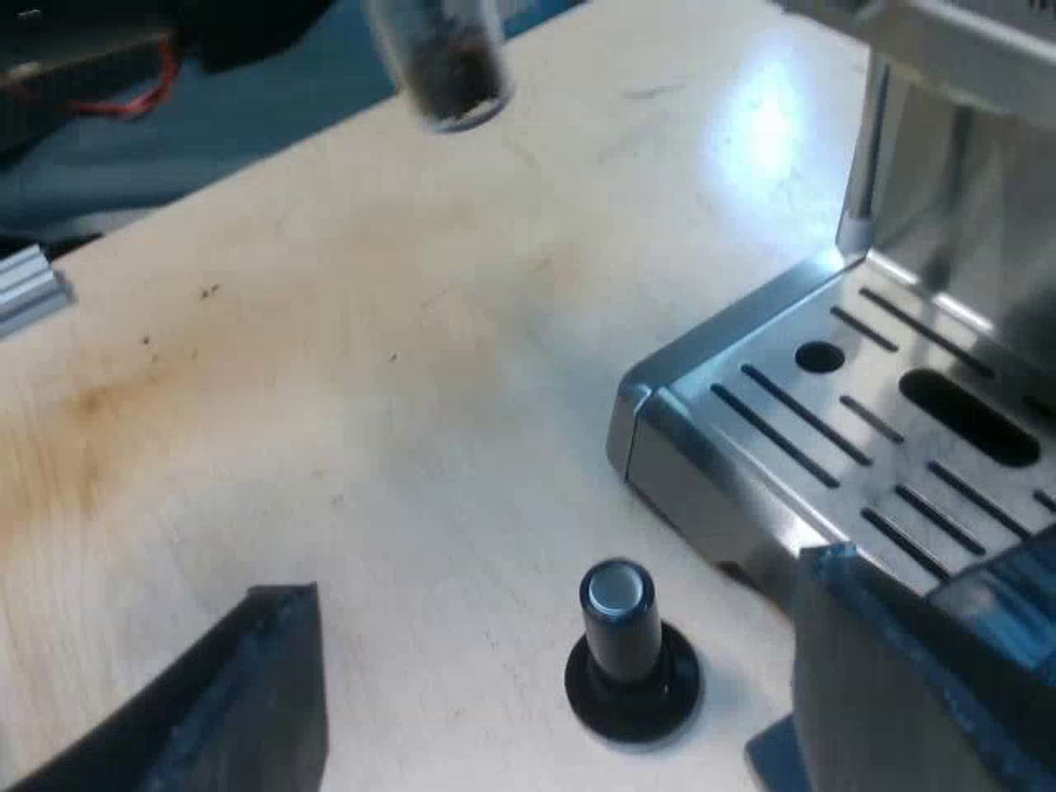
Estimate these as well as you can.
Question: Camera distance of the black-knobbed tamper?
Answer: It's roughly 34.0 centimetres from the lens.

Question: Teleop here, how wide is the black-knobbed tamper so I can set the jaws?
Answer: Approximately 4.6 centimetres.

Question: How far does the camera sit from the pale wooden counter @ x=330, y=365?
Answer: Looks like 52.7 centimetres.

